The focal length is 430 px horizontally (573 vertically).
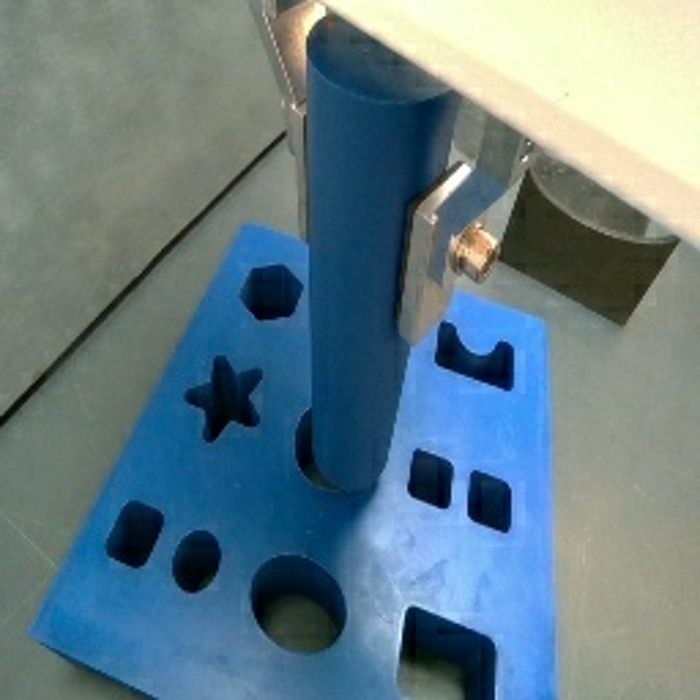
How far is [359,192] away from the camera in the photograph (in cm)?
11.1

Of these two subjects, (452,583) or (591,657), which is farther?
(591,657)

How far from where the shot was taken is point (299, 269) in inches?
12.09

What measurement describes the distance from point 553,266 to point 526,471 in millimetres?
198

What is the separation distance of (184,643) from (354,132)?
0.177 m

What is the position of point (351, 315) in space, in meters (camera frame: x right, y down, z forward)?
(0.003, -0.009, 0.136)

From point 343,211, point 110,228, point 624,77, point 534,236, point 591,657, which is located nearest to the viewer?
point 624,77

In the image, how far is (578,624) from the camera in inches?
9.91

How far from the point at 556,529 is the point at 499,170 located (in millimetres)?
240

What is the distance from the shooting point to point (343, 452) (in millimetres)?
182

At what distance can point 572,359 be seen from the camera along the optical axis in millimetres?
353

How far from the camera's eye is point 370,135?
0.101m

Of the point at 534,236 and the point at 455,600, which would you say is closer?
the point at 455,600

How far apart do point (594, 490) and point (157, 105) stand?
16.49 inches

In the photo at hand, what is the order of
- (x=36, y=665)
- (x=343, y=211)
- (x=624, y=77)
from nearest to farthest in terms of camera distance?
(x=624, y=77) → (x=343, y=211) → (x=36, y=665)

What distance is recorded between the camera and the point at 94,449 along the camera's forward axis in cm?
28.4

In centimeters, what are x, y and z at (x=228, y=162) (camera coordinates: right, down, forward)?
(-11.2, -14.1, 42.2)

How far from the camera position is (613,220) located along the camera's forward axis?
0.418m

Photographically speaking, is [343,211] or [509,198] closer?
[343,211]

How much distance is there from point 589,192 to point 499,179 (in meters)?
0.395

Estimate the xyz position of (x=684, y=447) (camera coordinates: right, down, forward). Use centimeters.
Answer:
(25.8, 5.3, 31.9)

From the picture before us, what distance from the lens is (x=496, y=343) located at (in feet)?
0.940

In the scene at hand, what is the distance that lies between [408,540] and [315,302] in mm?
119
